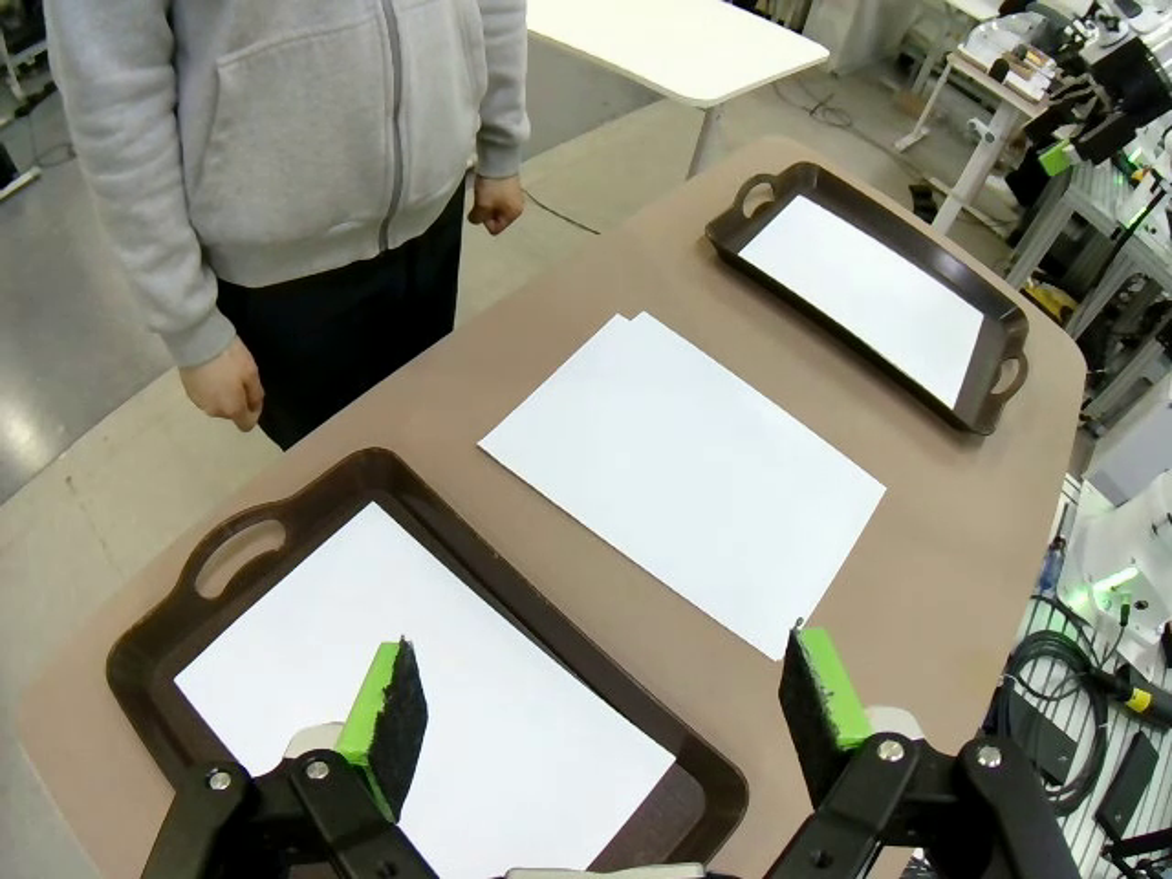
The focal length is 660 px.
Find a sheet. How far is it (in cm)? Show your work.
Pixel: (682, 466)
Edges: (555, 374), (832, 576)
Span in the image = √((832 - 555)² + (576 - 374)²) = 343 px
Physical span ≈ 30.1 cm
Distance from the camera = focal length × physical span / span in the image = 660 × 30.1 / 343 = 57.9 cm
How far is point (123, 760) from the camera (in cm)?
35.6
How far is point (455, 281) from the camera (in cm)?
85.1
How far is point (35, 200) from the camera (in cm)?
185.4
